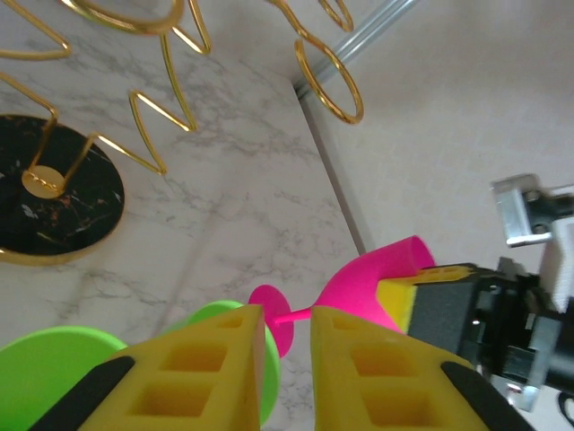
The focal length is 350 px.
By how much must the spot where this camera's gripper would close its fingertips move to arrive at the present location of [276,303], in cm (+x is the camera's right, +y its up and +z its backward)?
(-1.0, -6.1, -25.8)

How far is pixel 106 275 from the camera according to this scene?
1.166 feet

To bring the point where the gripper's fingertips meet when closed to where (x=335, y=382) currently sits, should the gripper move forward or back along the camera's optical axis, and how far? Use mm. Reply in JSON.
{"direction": "back", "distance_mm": 37}

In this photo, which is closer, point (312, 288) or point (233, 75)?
point (312, 288)

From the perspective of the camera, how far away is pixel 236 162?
582mm

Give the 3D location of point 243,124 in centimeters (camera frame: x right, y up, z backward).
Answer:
(-7.8, 16.5, -64.6)

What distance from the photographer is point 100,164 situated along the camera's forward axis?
0.38m

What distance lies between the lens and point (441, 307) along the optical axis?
0.720 ft

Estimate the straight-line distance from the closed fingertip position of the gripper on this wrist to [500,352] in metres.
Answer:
0.16

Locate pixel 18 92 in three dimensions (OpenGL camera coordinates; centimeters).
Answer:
(-28.8, 13.0, -37.4)

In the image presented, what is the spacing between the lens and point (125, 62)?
50.4 centimetres

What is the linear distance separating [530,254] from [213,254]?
0.52 meters

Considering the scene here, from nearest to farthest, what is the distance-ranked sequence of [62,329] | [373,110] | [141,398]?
[141,398], [62,329], [373,110]

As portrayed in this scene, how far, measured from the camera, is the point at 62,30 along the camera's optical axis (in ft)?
1.48

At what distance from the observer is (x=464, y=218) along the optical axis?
653mm

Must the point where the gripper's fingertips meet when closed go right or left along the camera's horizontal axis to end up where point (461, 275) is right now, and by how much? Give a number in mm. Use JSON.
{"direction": "right", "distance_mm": 113}

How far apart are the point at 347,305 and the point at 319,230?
39.1 cm

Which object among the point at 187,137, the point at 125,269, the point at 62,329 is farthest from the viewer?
the point at 187,137

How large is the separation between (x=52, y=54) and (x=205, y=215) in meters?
0.27

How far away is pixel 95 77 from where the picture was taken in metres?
0.46

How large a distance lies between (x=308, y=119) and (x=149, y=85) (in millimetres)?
446

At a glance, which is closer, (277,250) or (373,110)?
(277,250)

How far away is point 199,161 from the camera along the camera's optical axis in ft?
1.72

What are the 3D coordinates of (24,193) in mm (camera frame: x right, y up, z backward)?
(-237, 19, -316)

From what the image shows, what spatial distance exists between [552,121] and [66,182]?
0.70 metres

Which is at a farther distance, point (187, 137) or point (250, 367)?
point (187, 137)

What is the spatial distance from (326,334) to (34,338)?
0.515 ft
